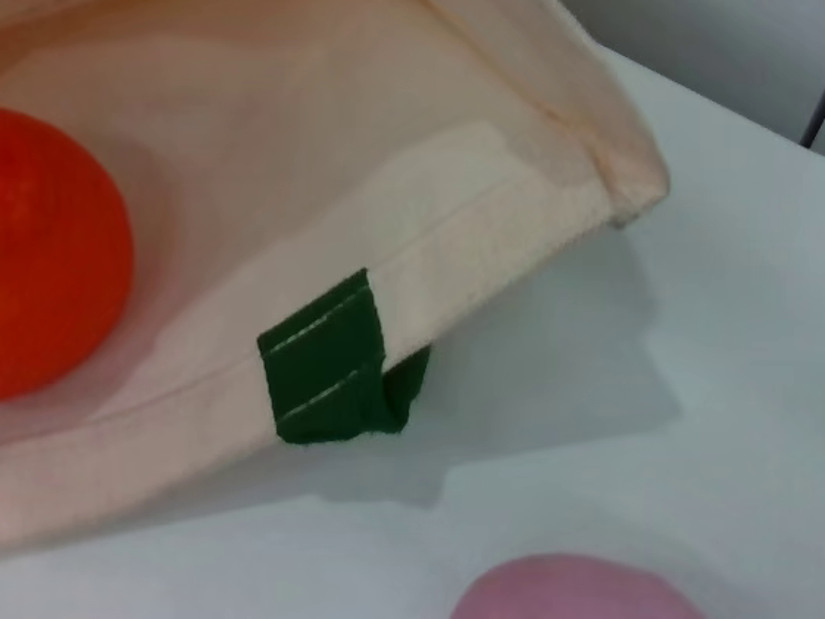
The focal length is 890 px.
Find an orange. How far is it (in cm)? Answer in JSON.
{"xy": [15, 235], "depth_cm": 22.0}
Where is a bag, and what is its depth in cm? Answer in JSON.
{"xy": [352, 125], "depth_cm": 27.1}
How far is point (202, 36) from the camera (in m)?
0.306
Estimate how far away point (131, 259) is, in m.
0.256
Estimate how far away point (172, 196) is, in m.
0.284
